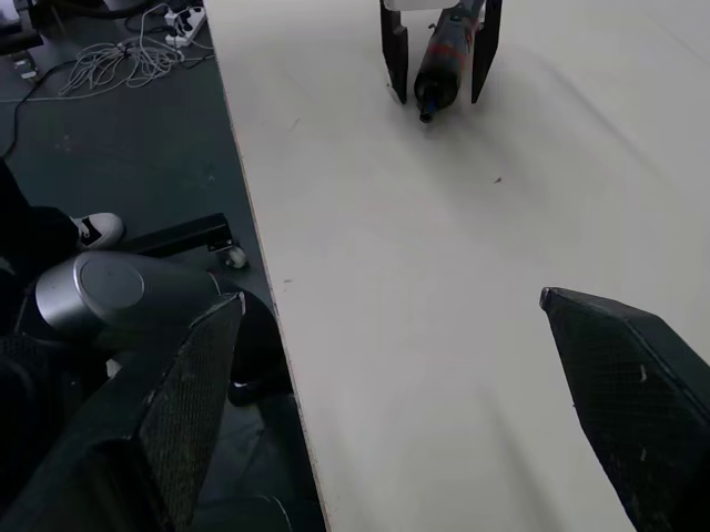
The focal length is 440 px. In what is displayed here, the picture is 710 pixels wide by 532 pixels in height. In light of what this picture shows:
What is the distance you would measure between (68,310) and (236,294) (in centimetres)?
32.8

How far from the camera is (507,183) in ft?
1.027

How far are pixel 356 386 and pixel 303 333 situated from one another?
0.044m

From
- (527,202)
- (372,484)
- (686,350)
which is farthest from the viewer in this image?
(527,202)

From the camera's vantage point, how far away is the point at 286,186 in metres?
0.311

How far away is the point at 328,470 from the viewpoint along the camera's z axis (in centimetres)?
22.4

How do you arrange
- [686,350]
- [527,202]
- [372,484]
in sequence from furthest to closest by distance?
[527,202] > [372,484] > [686,350]

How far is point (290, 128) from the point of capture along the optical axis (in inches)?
13.33

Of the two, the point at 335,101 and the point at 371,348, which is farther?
the point at 335,101

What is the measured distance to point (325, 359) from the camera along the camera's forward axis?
0.252m

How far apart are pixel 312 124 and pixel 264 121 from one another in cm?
3.8

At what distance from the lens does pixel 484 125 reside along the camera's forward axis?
0.341 metres

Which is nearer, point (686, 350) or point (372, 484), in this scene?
point (686, 350)

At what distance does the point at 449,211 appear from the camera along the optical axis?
30.1 cm

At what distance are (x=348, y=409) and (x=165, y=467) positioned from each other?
0.608 feet

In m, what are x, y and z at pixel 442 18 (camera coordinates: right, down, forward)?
(0.077, -0.203, 0.351)

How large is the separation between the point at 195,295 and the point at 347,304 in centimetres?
25.0

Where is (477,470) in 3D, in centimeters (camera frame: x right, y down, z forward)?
(6.6, 10.3, 22.2)

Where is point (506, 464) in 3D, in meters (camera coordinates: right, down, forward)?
(0.081, 0.101, 0.222)

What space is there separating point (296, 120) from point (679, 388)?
323 mm

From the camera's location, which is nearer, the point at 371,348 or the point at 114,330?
the point at 371,348

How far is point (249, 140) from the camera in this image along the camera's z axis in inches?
13.11

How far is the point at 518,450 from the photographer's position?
0.737ft
